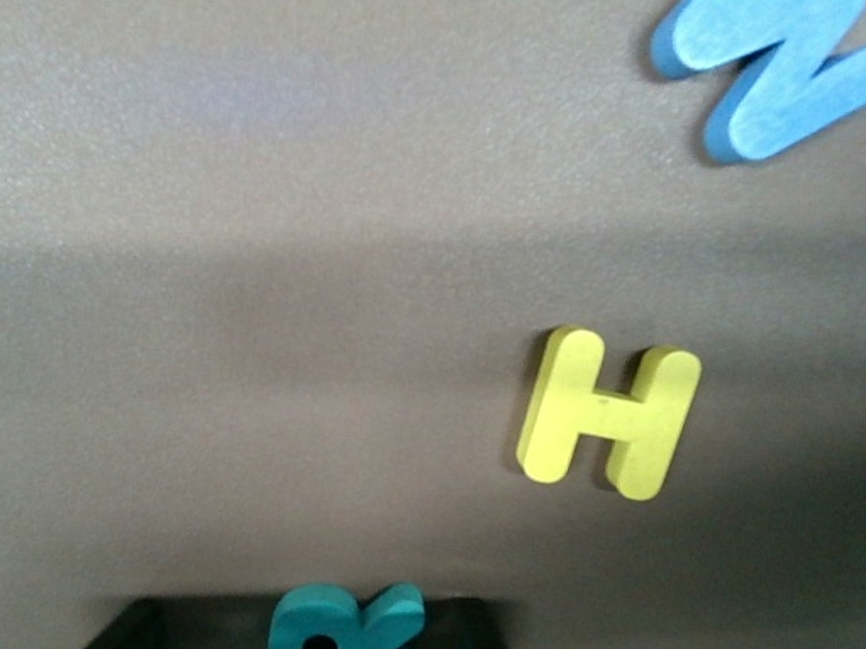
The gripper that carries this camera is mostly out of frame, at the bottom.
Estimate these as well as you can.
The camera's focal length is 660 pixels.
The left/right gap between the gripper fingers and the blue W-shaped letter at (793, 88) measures 8.9 cm right.
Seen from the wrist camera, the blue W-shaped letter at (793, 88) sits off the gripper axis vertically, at 12.1 cm up.
